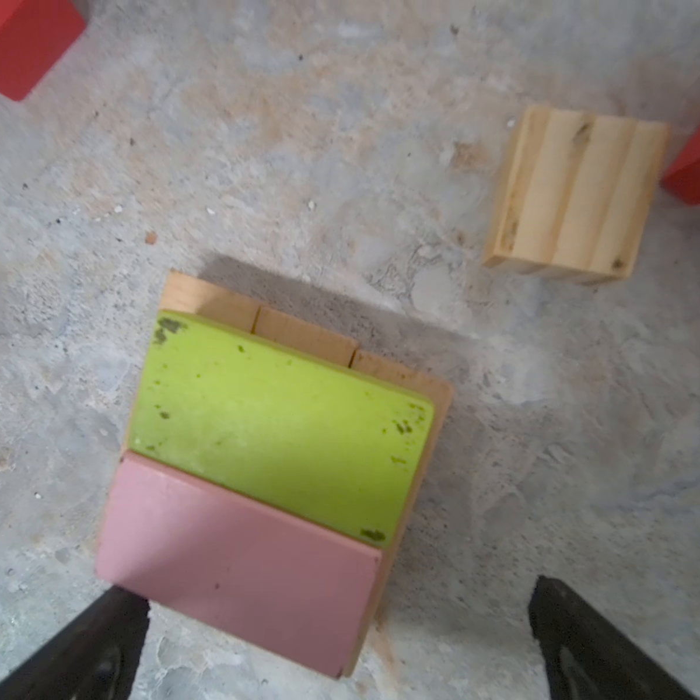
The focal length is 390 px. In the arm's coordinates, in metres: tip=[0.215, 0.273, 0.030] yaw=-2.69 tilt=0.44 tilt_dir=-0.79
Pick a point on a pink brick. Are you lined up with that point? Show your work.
Pink brick: at (238, 563)
Spot straight below the gripper: (331, 602)
Offset right in the picture ≈ -0.018 m
Offset up in the picture ≈ 0.014 m
Picture right, in the arm's axes = (cos(yaw), sin(yaw)) = (cos(-2.69), sin(-2.69)) = (-0.900, -0.436)
Picture up, in the arm's axes = (-sin(yaw), cos(yaw)) = (0.436, -0.900)
Move = offset right × picture right + offset up × picture up = -0.018 × (-0.900, -0.436) + 0.014 × (0.436, -0.900) = (0.022, -0.005) m
New position = tip + move = (0.215, 0.273) + (0.022, -0.005) = (0.237, 0.268) m
Length of the move = √(0.022² + (-0.005)²) = 0.023 m
Lined up (within 0.02 m)? 0.023 ≥ 0.02, so no
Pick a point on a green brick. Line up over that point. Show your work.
Green brick: at (281, 423)
Spot straight below the gripper: (331, 602)
Offset right in the picture ≈ -0.008 m
Offset up in the picture ≈ 0.043 m
Picture right, in the arm's axes = (cos(yaw), sin(yaw)) = (cos(-2.69), sin(-2.69)) = (-0.900, -0.436)
Picture up, in the arm's axes = (-sin(yaw), cos(yaw)) = (0.436, -0.900)
Move = offset right × picture right + offset up × picture up = -0.008 × (-0.900, -0.436) + 0.043 × (0.436, -0.900) = (0.026, -0.035) m
New position = tip + move = (0.215, 0.273) + (0.026, -0.035) = (0.241, 0.238) m
Length of the move = √(0.026² + (-0.035)²) = 0.044 m
Lined up already (within 0.02 m)? 0.044 ≥ 0.02, so no
